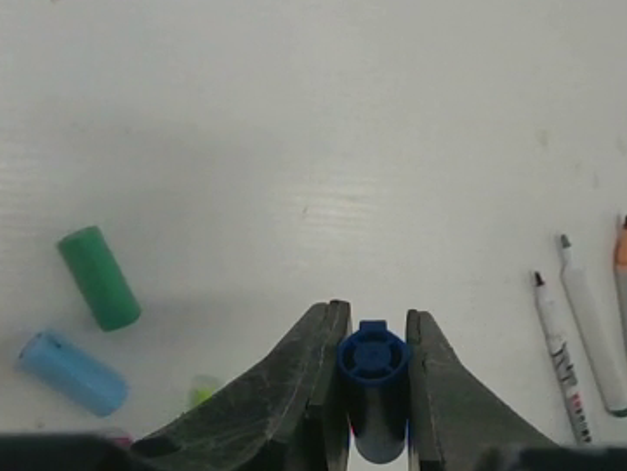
### Along the viewing direction, how far away is the spot at (290, 461)? Reply in plain English.
The depth is 7.3 centimetres.

### Guess how far the dark blue pen cap at (372, 374) is from the lens. Reply in plain English.
It's roughly 11.7 centimetres from the lens.

### What is the distance between the camera and the spot at (327, 157)? Reply in plain English.
The spot at (327, 157) sits about 25.9 centimetres away.

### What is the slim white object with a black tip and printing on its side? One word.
Marker

### From the camera's point of view, is the spot at (150, 238) or the spot at (339, 256) farther away? Reply in plain English.
The spot at (339, 256), by depth.

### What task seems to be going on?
Picking up pens or their caps

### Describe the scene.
A dark gripper holds a dark object with a blue end above a pale, whitish surface. Green and light blue cylinders lie on the left, with a small yellow-green item partly hidden near the gripper. On the right are slim pen-like objects, including white ones with dark tips and one with an orange part at the edge.

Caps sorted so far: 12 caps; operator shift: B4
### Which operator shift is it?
The operator shift is B4.

